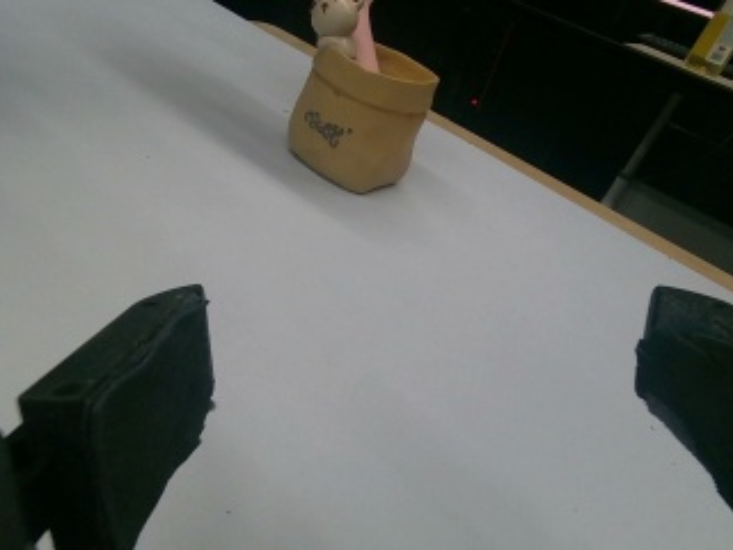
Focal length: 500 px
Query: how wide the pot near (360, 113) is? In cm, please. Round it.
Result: 8 centimeters
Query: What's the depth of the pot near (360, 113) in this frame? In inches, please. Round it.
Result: 12 inches
